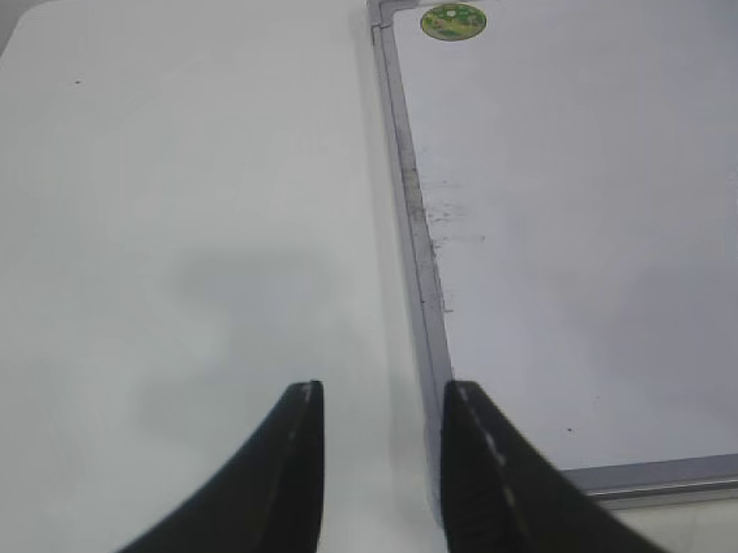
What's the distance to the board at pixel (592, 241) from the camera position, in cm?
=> Around 38.9 cm.
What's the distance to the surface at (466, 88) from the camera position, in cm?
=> Around 48.5 cm.
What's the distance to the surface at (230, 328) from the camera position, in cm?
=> Around 37.5 cm.
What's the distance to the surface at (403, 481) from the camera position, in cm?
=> Around 31.3 cm.
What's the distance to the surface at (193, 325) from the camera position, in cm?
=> Around 37.7 cm.
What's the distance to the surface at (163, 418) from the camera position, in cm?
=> Around 34.3 cm.
